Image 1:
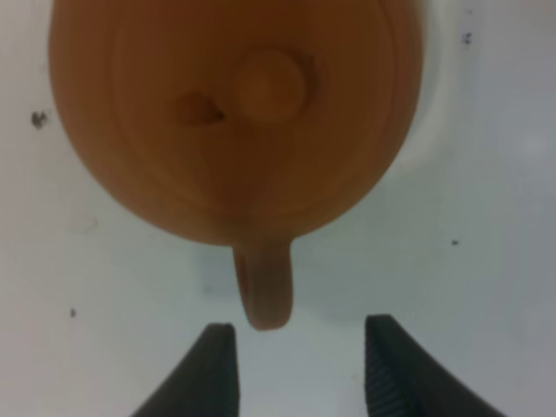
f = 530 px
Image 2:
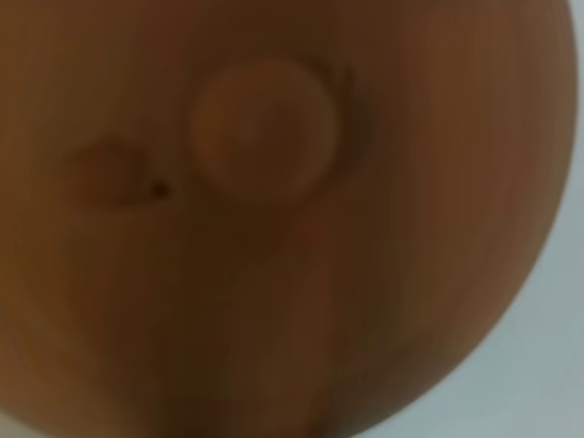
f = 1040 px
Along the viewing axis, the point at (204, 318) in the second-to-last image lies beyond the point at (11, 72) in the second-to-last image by 4 centimeters.
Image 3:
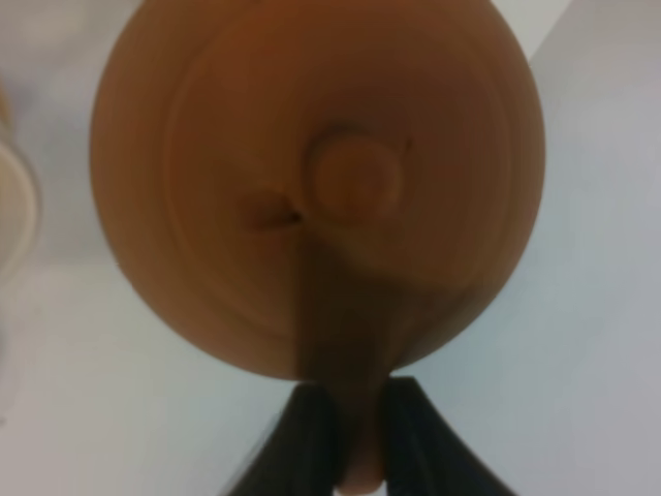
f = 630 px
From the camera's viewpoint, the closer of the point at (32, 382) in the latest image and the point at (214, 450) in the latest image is the point at (32, 382) in the latest image.
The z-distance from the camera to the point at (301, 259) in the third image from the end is 20 centimeters.
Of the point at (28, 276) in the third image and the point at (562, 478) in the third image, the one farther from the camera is the point at (562, 478) in the third image.
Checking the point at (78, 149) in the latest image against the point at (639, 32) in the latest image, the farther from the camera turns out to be the point at (639, 32) in the latest image.
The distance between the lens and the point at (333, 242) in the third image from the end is 20 centimeters.
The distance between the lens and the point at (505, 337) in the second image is 35 centimeters.
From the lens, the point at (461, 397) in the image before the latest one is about 34 centimeters away.
